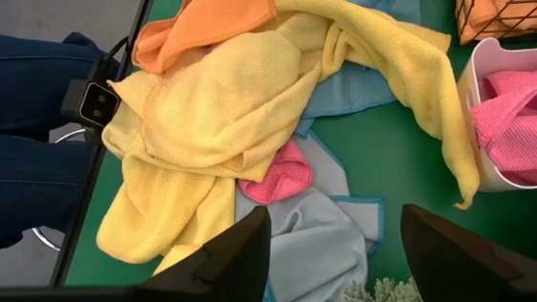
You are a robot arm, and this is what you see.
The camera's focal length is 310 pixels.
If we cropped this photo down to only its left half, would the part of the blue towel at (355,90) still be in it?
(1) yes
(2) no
2
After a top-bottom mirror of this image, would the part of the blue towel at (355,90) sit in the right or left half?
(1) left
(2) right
2
